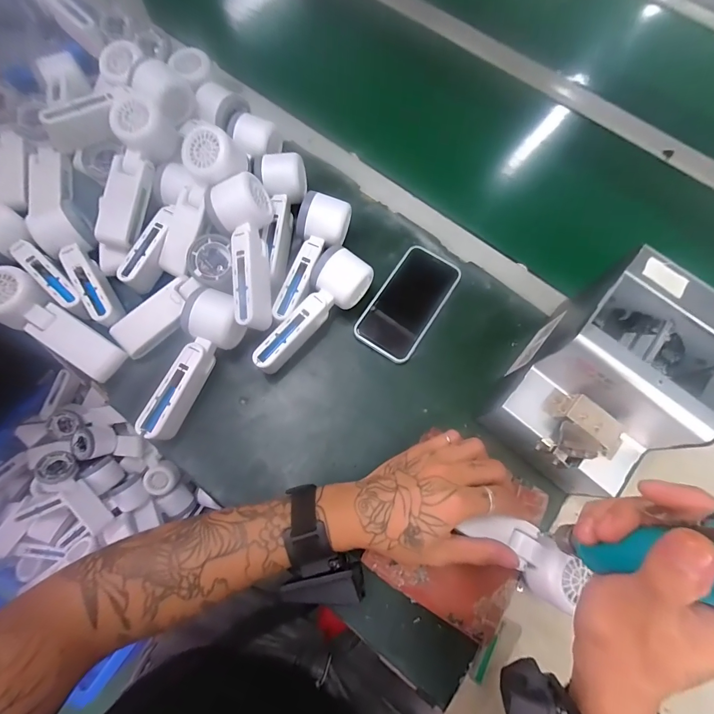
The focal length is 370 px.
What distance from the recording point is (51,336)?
382 mm

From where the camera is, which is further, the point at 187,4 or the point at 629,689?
the point at 187,4

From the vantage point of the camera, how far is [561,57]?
0.82 meters

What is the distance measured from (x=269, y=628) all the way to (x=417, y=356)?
15.38 inches

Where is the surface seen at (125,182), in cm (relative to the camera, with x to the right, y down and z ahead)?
(-25.3, -19.1, 41.0)

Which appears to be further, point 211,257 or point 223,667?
point 223,667

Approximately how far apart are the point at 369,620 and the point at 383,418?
0.19 m

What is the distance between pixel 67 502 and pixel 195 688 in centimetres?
39.5

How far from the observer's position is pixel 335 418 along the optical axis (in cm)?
41.0

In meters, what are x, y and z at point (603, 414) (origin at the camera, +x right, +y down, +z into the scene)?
(0.210, 0.049, 0.320)

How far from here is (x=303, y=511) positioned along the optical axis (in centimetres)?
31.8

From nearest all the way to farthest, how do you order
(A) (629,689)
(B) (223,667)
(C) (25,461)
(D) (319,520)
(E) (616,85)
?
(A) (629,689)
(D) (319,520)
(B) (223,667)
(C) (25,461)
(E) (616,85)

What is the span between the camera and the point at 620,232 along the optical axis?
73.6 cm

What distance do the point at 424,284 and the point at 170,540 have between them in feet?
1.59

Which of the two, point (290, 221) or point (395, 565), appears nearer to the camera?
point (395, 565)

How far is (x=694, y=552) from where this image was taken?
0.547 feet

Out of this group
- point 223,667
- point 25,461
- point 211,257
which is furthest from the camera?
point 25,461

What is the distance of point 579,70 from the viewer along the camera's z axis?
81.3 centimetres

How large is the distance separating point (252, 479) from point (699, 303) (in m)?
0.43

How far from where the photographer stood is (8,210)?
0.41 m

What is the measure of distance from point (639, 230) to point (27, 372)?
1.16 meters

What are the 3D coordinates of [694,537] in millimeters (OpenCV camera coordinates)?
(151, 81, 167)

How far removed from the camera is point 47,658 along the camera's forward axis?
244 mm
